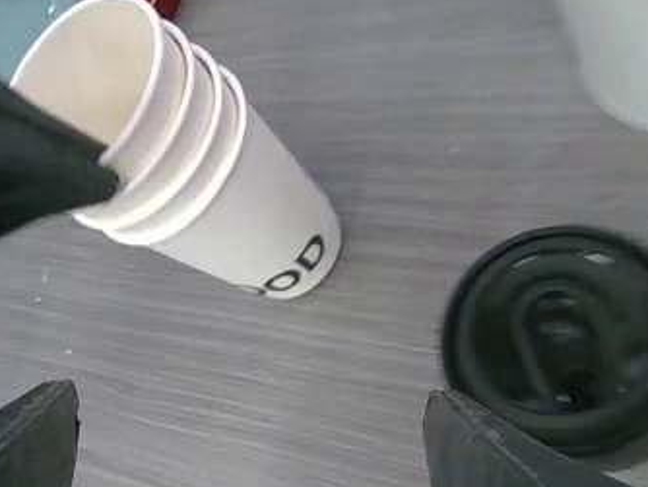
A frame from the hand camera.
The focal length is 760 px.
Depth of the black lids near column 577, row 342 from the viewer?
26.6 cm.
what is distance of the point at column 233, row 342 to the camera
41.6 cm.
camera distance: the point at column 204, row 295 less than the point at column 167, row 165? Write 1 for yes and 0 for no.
0
